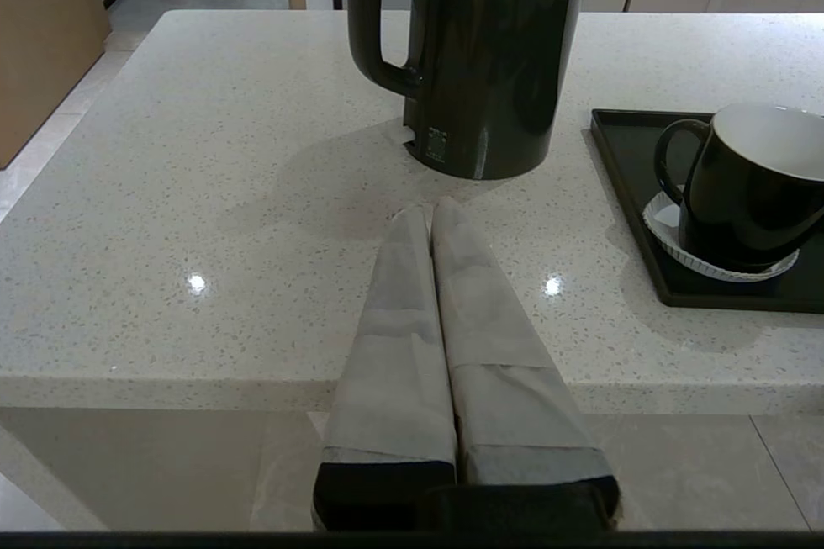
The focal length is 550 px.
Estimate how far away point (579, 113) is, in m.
0.575
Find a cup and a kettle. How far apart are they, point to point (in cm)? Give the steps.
Cup: at (764, 179), depth ~ 32.7 cm
Kettle: at (487, 54), depth ~ 41.2 cm
Difference across the image ~ 18.5 cm
Depth difference = 41.2 - 32.7 = 8.5 cm
Straight-line distance = sqrt(difference across the image**2 + depth difference**2) = sqrt(18.5**2 + 8.5**2) = 20.4 cm
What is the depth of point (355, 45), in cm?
40.6
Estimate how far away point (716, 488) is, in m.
1.105
